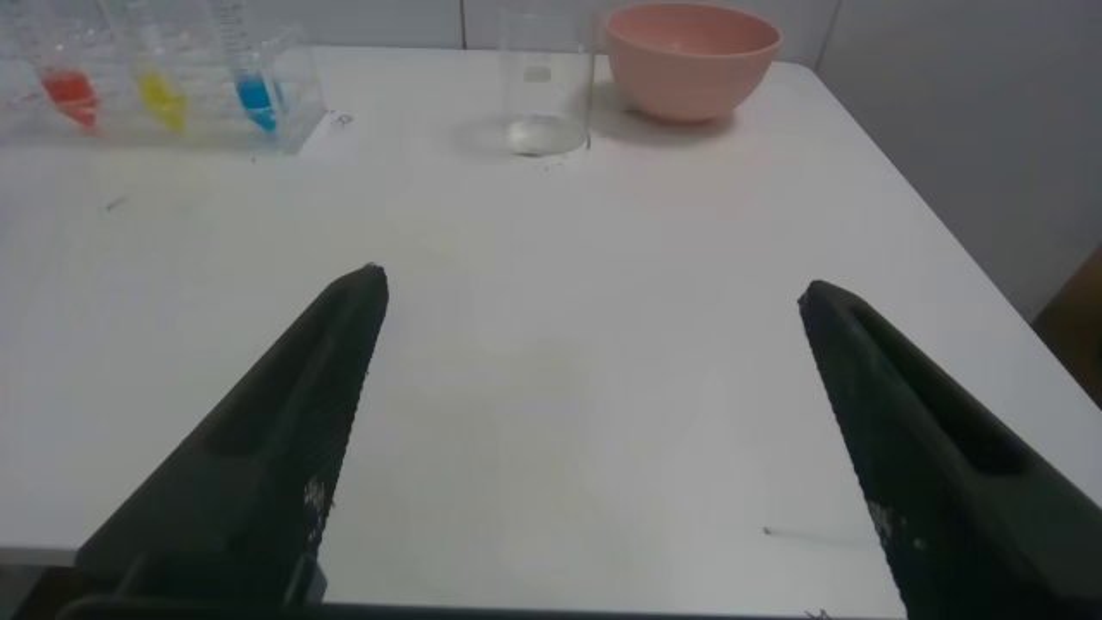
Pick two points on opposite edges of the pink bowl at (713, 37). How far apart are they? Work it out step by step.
Real size ≈ 12.4 cm
Edges: (610, 62), (768, 62)
Size in the image = 768 - 610 = 158 px
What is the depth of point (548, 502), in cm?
23.0
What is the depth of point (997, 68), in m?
0.617
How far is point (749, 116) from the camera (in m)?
0.514
